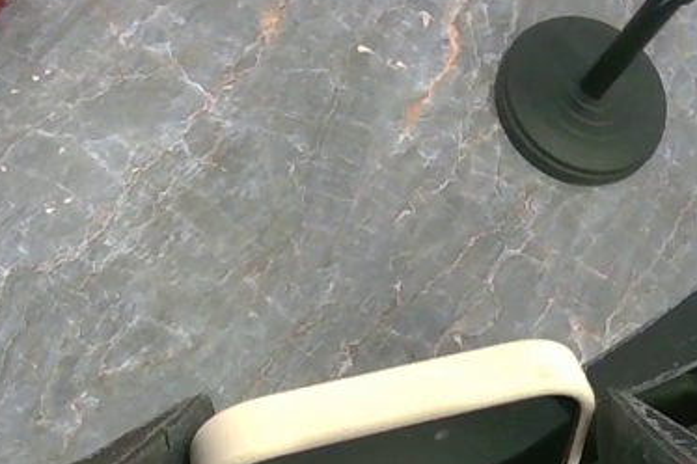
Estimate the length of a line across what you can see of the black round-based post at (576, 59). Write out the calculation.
Physical size ≈ 9.8 cm
Opposite edges: (513, 42), (661, 82)
Size in pixels = √((661 − 513)² + (82 − 42)²) = 153 px
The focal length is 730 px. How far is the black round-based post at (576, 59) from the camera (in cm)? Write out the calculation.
Distance from the camera = focal length × physical size / size in pixels = 730 × 9.8 / 153 = 46.8 cm
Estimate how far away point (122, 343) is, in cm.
37.7
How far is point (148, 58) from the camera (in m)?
0.414
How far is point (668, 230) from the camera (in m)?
0.462
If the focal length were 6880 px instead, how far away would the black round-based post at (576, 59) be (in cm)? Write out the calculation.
Distance from the camera = focal length × physical size / size in pixels = 6880 × 9.8 / 153 = 440.7 cm
